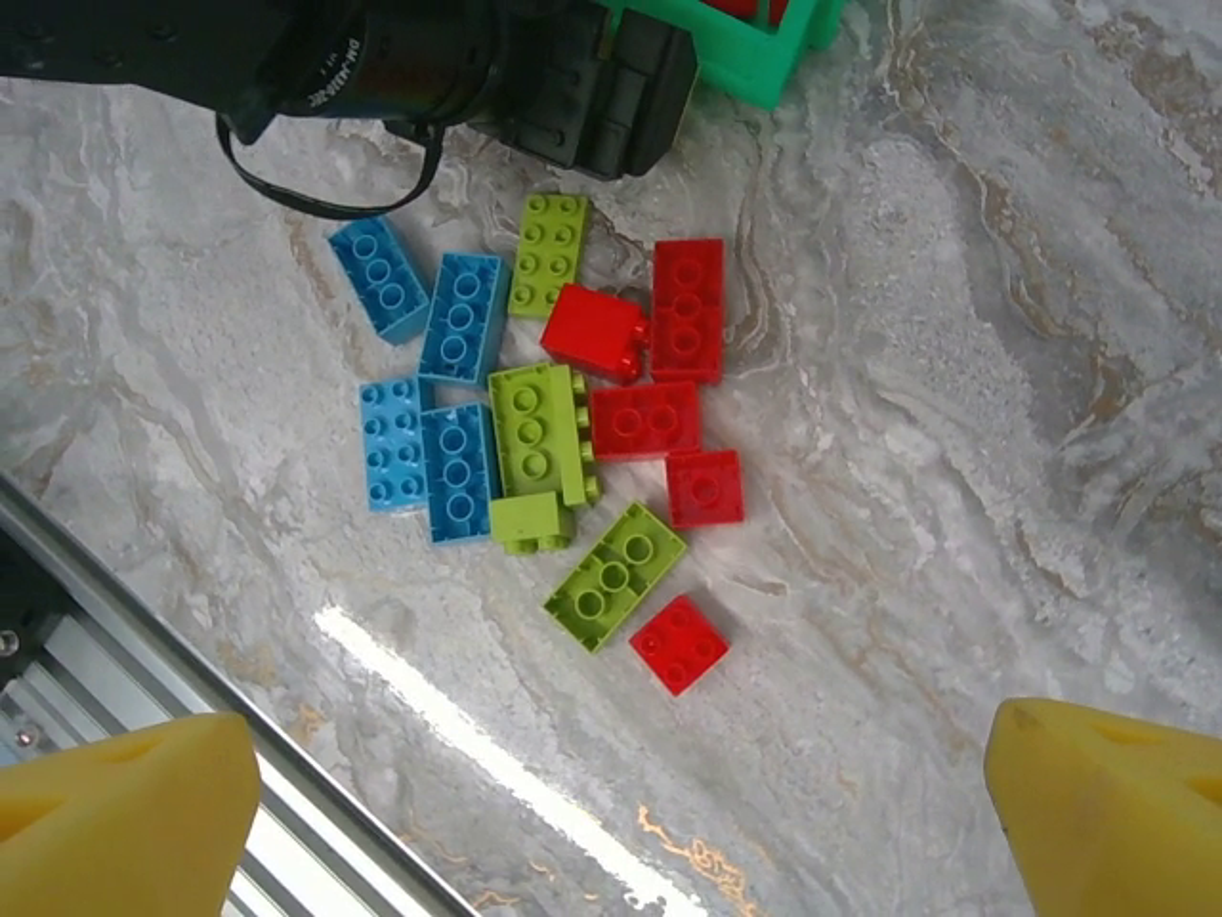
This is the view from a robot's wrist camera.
The estimated length of the lime green lego seen at 638,549 is 0.064 m.
The width across the lime green lego seen at 638,549 works out to 0.031 m.
To grasp the red two-by-four brick seen at 676,644, the gripper must open about 0.031 m.
The lime brick seen at 531,524 is at a depth of 0.328 m.
